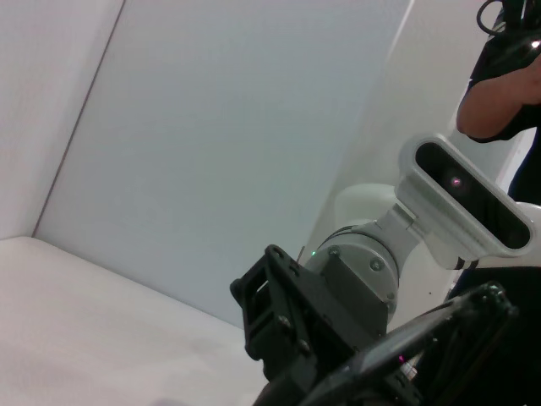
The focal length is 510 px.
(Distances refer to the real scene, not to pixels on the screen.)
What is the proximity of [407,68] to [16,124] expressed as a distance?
1.175m

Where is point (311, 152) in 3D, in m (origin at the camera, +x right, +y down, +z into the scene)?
(0.069, -0.078, 0.759)

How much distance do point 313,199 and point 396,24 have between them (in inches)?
10.86

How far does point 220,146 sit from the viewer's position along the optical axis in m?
0.769

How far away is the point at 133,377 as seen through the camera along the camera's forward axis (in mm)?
512

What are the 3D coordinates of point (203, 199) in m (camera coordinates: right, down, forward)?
(-0.093, -0.009, 0.774)

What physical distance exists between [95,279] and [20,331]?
0.224 metres

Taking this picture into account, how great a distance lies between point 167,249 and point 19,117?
0.274 meters

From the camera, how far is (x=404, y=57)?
4.987 feet

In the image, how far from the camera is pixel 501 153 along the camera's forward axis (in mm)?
1726

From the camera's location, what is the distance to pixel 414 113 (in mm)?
1535

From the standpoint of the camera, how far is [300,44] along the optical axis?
2.477 feet

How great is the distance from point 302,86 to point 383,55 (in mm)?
124

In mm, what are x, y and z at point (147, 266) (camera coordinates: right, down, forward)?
(-179, 94, 785)

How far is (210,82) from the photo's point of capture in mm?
768

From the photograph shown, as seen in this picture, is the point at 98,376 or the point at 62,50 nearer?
the point at 98,376

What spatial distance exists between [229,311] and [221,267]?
0.223 ft

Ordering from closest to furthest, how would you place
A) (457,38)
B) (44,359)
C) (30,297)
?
(44,359) → (30,297) → (457,38)

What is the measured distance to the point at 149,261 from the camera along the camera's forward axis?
30.88 inches

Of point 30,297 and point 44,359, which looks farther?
point 30,297

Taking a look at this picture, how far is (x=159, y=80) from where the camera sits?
77.6 centimetres

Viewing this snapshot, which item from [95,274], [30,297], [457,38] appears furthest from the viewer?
[457,38]

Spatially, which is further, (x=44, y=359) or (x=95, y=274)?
(x=95, y=274)
